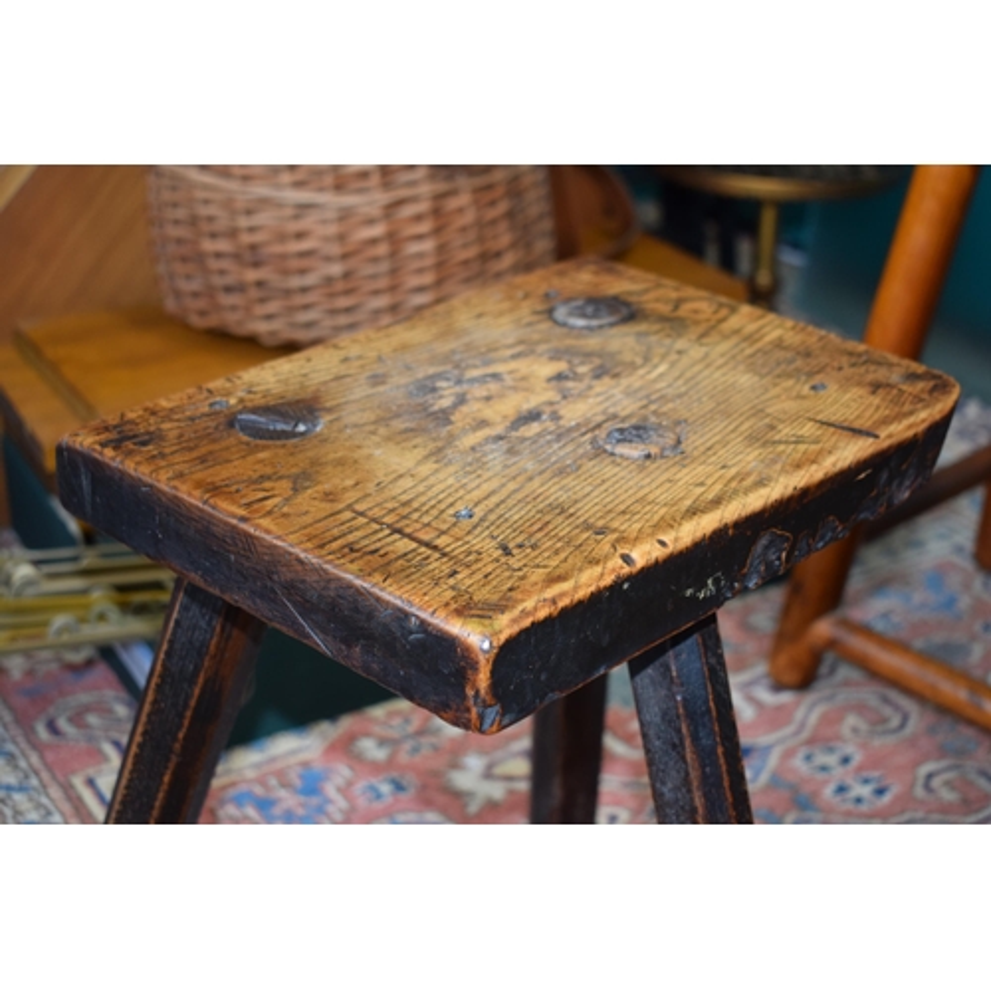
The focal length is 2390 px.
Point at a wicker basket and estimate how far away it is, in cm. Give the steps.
Location: (339, 240)
Endpoints: (157, 256), (550, 224)
Span in the image = √((550 - 157)² + (256 - 224)²) = 394 px
Actual span ≈ 33.0 cm
Distance from the camera = focal length × actual span / span in the image = 2390 × 33.0 / 394 = 200.2 cm
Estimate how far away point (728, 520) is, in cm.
128.3
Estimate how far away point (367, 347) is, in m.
1.46
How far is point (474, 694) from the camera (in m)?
1.21
